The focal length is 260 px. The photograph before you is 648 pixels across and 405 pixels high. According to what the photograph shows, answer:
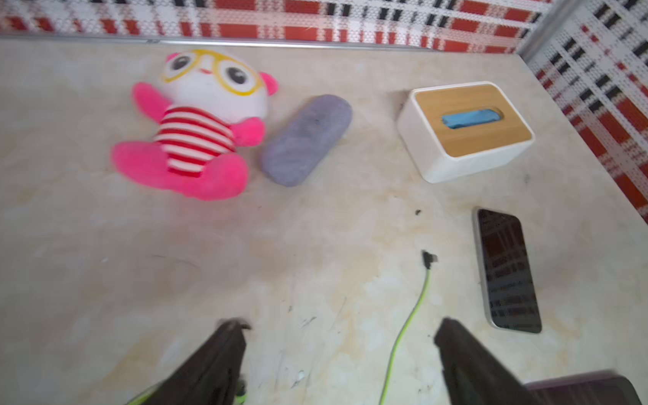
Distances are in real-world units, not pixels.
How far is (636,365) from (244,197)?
1.733ft

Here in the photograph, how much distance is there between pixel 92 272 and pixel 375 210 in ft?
1.02

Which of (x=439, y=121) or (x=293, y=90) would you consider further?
(x=293, y=90)

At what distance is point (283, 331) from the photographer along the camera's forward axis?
27.2 centimetres

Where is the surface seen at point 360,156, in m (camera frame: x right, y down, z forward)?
(0.056, -0.065, 0.380)

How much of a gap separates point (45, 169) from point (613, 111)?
36.48 inches

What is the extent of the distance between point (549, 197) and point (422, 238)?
0.840 ft

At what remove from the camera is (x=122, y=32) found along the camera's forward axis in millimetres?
437

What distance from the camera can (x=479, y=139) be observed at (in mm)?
348

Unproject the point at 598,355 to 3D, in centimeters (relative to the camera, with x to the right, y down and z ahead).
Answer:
(34.1, 17.7, 30.8)

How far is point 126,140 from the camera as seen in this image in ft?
1.10

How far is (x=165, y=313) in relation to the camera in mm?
265

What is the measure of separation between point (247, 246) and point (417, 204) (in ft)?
0.76

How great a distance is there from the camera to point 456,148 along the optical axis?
1.097 ft

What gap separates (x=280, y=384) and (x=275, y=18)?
0.53 m

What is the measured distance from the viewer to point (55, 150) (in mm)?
317

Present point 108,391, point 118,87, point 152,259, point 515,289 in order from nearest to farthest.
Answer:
point 108,391
point 152,259
point 515,289
point 118,87

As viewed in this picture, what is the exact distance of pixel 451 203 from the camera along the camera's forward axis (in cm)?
36.9

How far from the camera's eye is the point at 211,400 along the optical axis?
8.4cm

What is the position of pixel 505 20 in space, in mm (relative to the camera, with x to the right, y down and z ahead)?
(409, -383, 538)

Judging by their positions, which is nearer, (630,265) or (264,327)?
(264,327)

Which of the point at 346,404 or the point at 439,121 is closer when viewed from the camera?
the point at 346,404

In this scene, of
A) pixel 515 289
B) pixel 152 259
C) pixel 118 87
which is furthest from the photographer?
pixel 118 87
